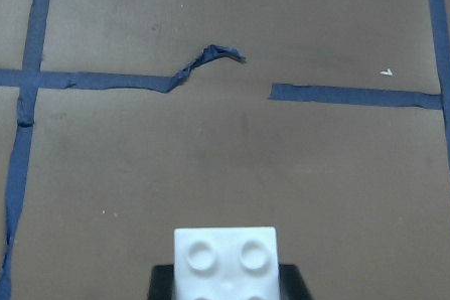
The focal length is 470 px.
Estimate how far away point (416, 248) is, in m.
0.248
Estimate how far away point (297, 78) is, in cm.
27.1
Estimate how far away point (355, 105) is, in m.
0.268
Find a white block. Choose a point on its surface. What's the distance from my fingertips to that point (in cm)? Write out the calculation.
Where the fingertips would meet: at (225, 297), depth ≈ 16.0 cm
White block: at (227, 287), depth ≈ 14.0 cm
Forward = object depth - fingertip depth = 14.0 - 16.0 = -2.0 cm
Right of the fingertips ≈ -0.1 cm
Down from the fingertips ≈ -1.0 cm
Distance = sqrt(forward^2 + right^2 + down^2) = sqrt((-2.0)^2 + (-0.1)^2 + (-1.0)^2) = 2.2 cm
